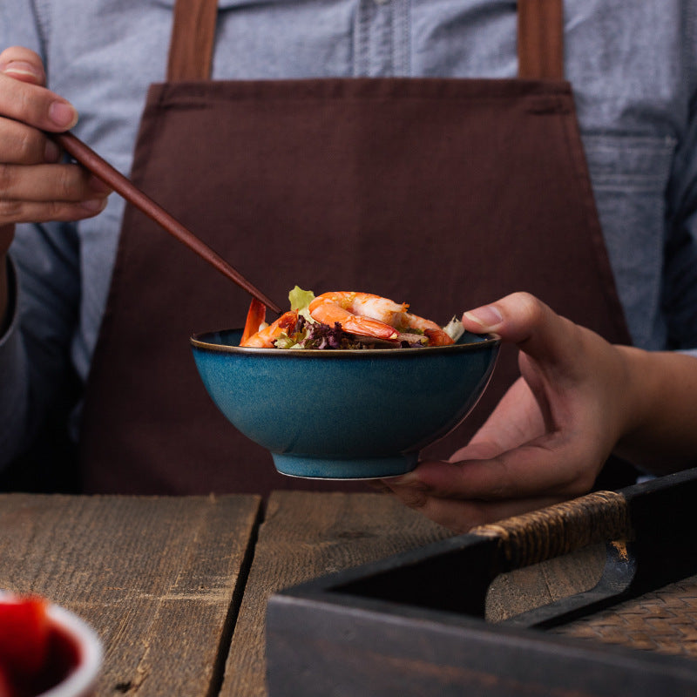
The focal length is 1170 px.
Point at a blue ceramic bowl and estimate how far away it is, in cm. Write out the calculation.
Pixel: (342, 401)
Edges: (212, 398), (476, 401)
Size in the image = √((476 - 212)² + (401 - 398)²) = 264 px
Actual size ≈ 10.5 cm
Distance = focal length × actual size / size in the image = 1170 × 10.5 / 264 = 46.5 cm
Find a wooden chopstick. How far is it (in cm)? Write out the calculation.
Pixel: (153, 210)
Edges: (47, 133), (280, 311)
Size in the image = √((280 - 47)² + (311 - 133)²) = 293 px
Actual size ≈ 13.5 cm
Distance = focal length × actual size / size in the image = 1170 × 13.5 / 293 = 53.9 cm
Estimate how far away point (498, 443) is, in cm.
59.6
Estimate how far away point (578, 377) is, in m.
0.54
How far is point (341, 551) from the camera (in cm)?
52.7
